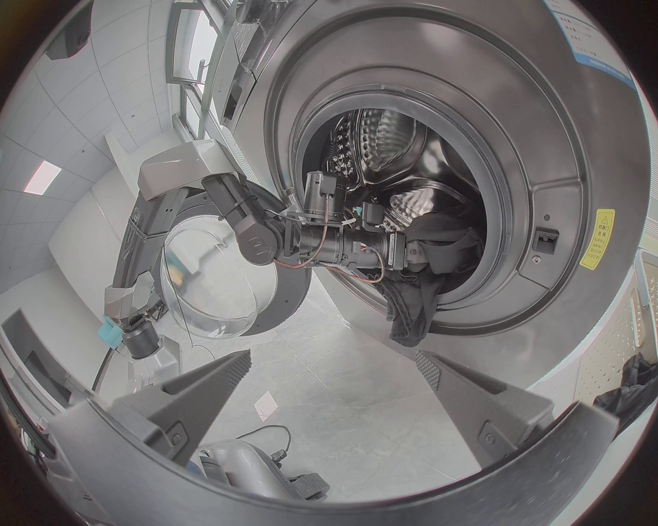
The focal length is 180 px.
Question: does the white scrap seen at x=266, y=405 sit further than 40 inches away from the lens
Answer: No

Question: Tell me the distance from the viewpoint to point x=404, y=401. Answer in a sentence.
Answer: Point x=404, y=401 appears at a camera distance of 15.1 inches.

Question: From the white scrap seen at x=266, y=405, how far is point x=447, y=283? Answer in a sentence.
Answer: From the white scrap seen at x=266, y=405 to point x=447, y=283 it is 27.6 inches.

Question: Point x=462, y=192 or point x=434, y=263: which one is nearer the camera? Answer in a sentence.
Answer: Comparing point x=462, y=192 and point x=434, y=263, the smaller distance from the camera belongs to point x=434, y=263.

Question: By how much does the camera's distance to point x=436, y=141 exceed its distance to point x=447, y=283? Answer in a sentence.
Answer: The difference in camera distance, point x=436, y=141 minus point x=447, y=283, is 1.9 inches.

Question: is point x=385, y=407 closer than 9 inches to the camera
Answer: No

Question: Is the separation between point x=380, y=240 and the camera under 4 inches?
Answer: No

